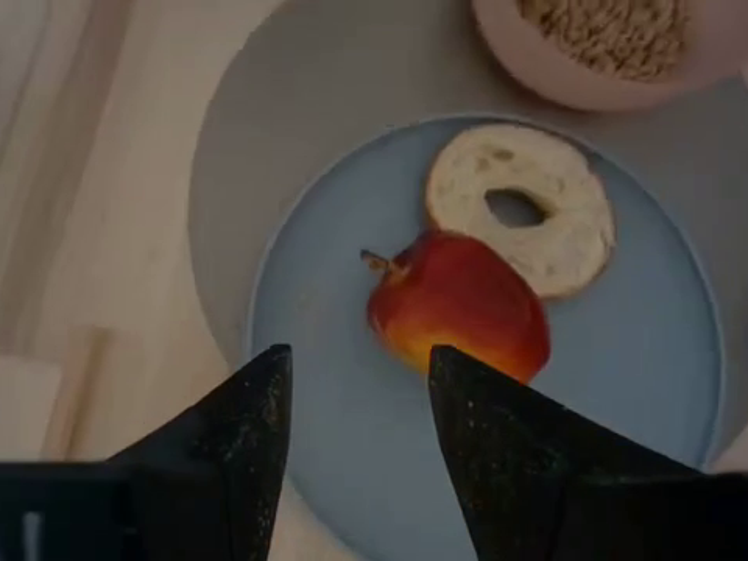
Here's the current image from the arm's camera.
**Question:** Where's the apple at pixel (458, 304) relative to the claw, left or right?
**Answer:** right

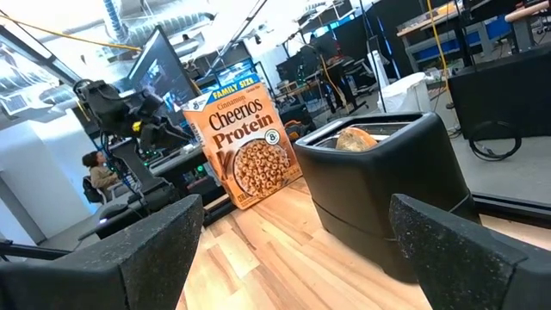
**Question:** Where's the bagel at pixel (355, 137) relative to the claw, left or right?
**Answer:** right

